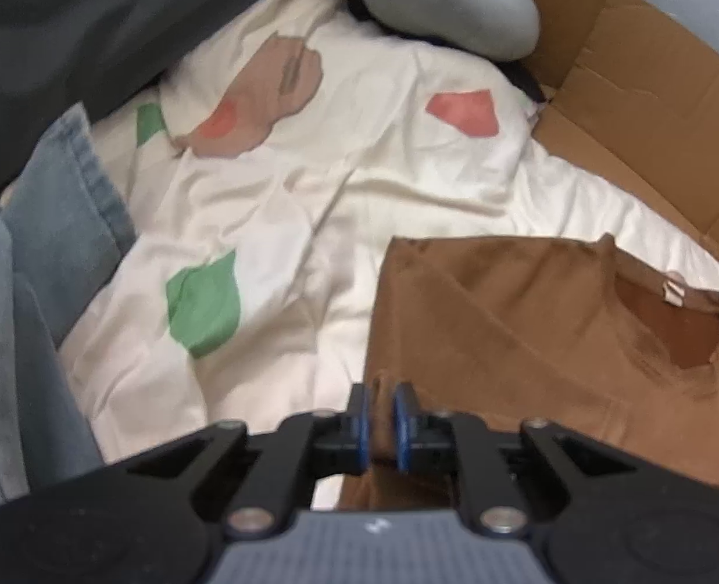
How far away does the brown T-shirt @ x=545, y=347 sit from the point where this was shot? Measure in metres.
0.270 meters
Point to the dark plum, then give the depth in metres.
can't see any dark plum
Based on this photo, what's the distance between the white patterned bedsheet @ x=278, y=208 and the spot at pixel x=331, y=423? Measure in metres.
0.191 meters
